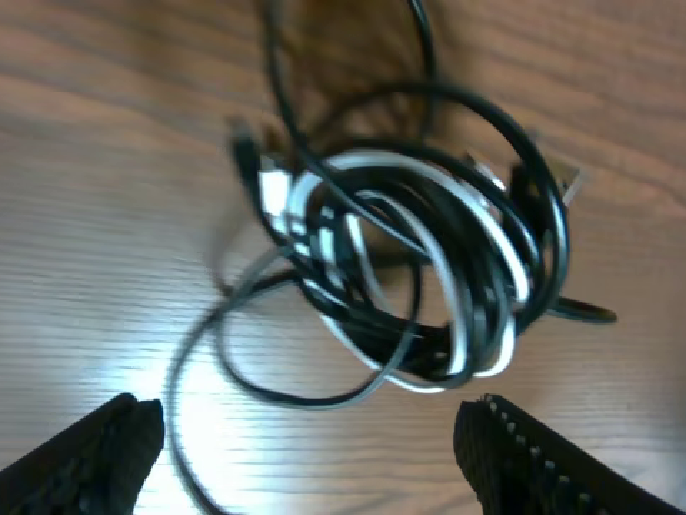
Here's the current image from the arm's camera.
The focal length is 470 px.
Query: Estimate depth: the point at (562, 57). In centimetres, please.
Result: About 23.2 centimetres.
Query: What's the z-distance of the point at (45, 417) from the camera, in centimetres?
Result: 19.4 centimetres, roughly.
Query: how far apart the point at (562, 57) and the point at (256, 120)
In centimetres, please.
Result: Around 15.3 centimetres.
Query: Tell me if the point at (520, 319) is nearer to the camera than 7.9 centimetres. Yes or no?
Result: No.
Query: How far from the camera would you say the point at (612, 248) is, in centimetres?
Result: It's about 27.6 centimetres away.
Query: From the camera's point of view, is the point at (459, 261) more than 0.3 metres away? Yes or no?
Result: No.
